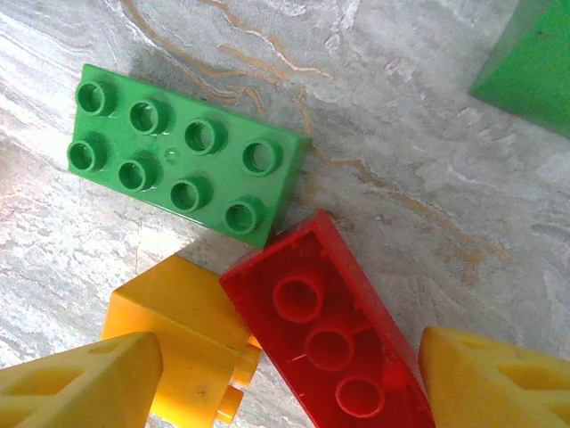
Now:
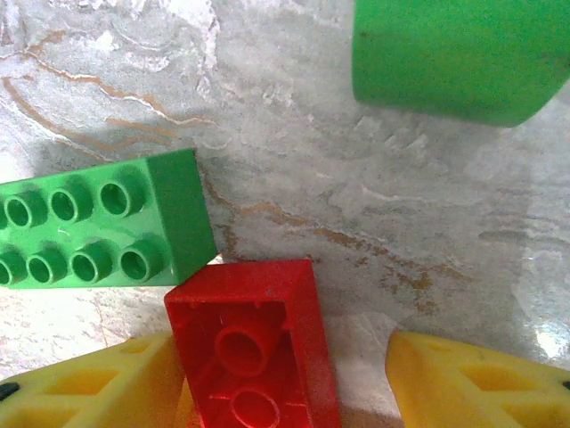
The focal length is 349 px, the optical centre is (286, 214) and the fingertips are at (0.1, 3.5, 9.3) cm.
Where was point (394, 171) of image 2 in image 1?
[480, 159]
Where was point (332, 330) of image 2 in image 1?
[381, 286]
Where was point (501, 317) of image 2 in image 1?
[528, 297]
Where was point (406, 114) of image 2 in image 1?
[505, 114]
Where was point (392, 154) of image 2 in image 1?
[482, 144]
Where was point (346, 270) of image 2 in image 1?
[411, 235]
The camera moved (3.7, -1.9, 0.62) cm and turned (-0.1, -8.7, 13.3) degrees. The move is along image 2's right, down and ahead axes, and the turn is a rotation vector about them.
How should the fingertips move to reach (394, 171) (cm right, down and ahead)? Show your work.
In image 1: (480, 159)
Lens distortion: small
With the camera's turn undone = (480, 159) rotated by (0.1, 8.7, -13.3) degrees = (535, 99)
Disparity in x = 535 - 394 = 141 px
Pixels from centre = 535 - 286 = 249 px
Depth = (focal length · move right - pixels from centre · move ahead) / disparity = (349 · 3.7 - 249 · 0.62) / 141 = (1291.3 - 154.38) / 141 = 1136.92 / 141 = 8.1 cm
Right of the camera = (x - centre x) · depth / focal length = (394 - 286) · 8.1 / 349 = 2.5 cm
Down from the camera = (y - centre y) · depth / focal length = (171 - 214) · 8.1 / 349 = -1.0 cm
From the fingertips = (right, down, depth) - fingertips = (2.5, -1.0, 8.1) - (0.1, 3.5, 9.3) = (2.4, -4.5, -1.2) cm
Between the fingers? no
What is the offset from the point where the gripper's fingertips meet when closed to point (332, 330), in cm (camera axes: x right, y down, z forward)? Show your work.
In image 1: (381, 286)
Lens distortion: small
With the camera's turn undone = (381, 286) rotated by (0.1, 8.7, -13.3) degrees = (456, 258)
Disparity in x = 456 - 332 = 124 px
Pixels from centre = 456 - 286 = 170 px
Depth = (focal length · move right - pixels from centre · move ahead) / disparity = (349 · 3.7 - 170 · 0.62) / 124 = (1291.3 - 105.4) / 124 = 1185.9 / 124 = 9.6 cm
Right of the camera = (x - centre x) · depth / focal length = (332 - 286) · 9.6 / 349 = 1.3 cm
Down from the camera = (y - centre y) · depth / focal length = (330 - 214) · 9.6 / 349 = 3.2 cm
From the fingertips = (right, down, depth) - fingertips = (1.3, 3.2, 9.6) - (0.1, 3.5, 9.3) = (1.2, -0.3, 0.3) cm
Between the fingers? yes
